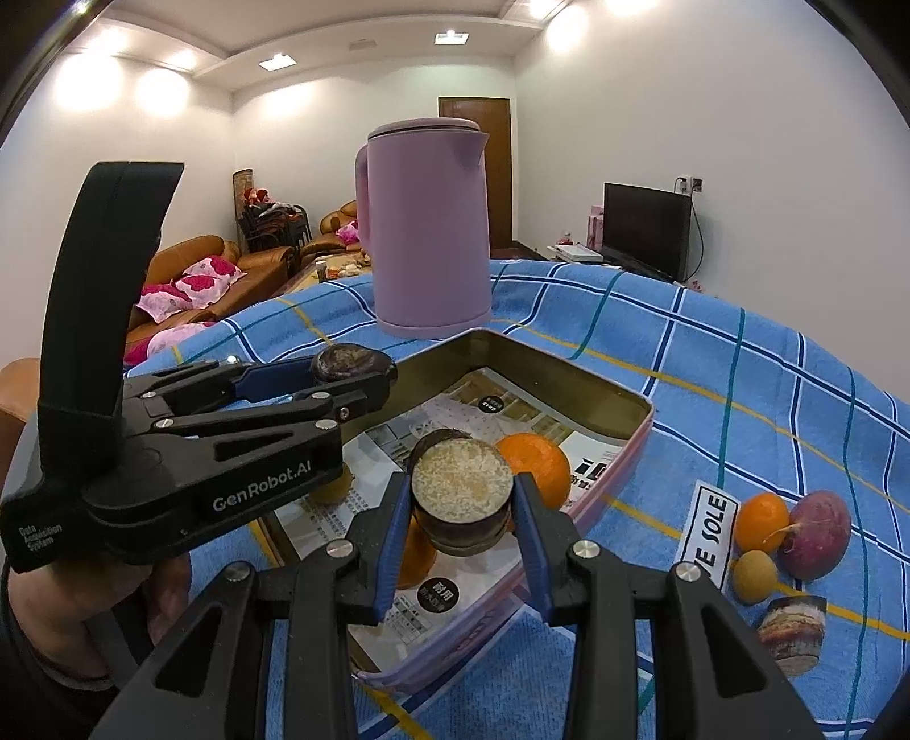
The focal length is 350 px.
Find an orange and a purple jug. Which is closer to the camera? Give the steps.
Orange: at (529, 453), depth ~ 16.7 cm
Purple jug: at (421, 173), depth ~ 27.7 cm
Compare the depths: 16.7 < 27.7
Closer: orange
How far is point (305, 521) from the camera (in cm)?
17.3
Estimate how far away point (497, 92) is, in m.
3.06
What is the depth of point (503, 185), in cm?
375.6
